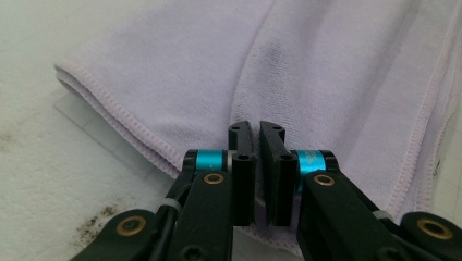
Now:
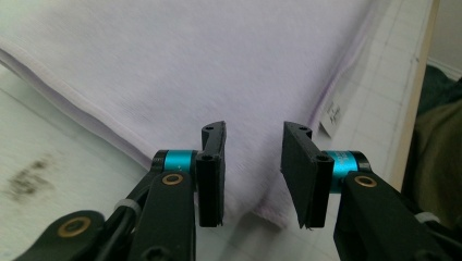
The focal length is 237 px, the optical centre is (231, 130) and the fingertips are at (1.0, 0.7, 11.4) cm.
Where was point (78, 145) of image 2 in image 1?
[150, 187]
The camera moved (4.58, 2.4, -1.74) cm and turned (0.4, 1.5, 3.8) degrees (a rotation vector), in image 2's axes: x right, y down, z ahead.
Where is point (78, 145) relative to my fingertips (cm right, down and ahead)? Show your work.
Same point in image 1: (150, 187)
Lens distortion: small
Corrected for the turn = (150, 187) rotated by (-0.4, -1.5, -3.8) degrees = (147, 195)
Parallax in x = 147 − 78 = 69 px
Pixels from centre = 147 − 231 = -84 px
Depth = (focal length × move right − pixels from centre × move ahead) ÷ parallax = (237 × 4.58 − (-84) × (-1.74)) ÷ 69 = (1085.46 − 146.16) ÷ 69 = 939.3 ÷ 69 = 13.6 cm
Right of the camera = (x − centre x) × depth ÷ focal length = (78 − 231) × 13.6 ÷ 237 = -8.8 cm
Down from the camera = (y − centre y) × depth ÷ focal length = (145 − 130) × 13.6 ÷ 237 = 0.9 cm
Offset = (right, down, depth) − fingertips = (-8.8, 0.9, 13.6) − (1.0, 0.7, 11.4) = (-9.8, 0.2, 2.2) cm
Would closing now pinch that exact spot? no
